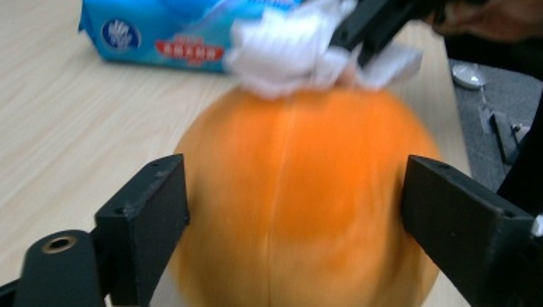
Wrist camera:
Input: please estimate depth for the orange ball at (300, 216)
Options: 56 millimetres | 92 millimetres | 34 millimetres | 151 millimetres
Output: 92 millimetres
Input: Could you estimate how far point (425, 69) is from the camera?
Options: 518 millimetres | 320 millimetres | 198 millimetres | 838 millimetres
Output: 320 millimetres
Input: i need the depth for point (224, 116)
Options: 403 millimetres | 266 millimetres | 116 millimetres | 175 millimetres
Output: 116 millimetres
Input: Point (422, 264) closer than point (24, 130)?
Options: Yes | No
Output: Yes
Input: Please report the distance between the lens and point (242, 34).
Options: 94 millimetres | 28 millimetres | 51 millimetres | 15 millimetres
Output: 94 millimetres
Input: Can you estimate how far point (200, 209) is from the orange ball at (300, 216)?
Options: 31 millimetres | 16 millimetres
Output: 31 millimetres
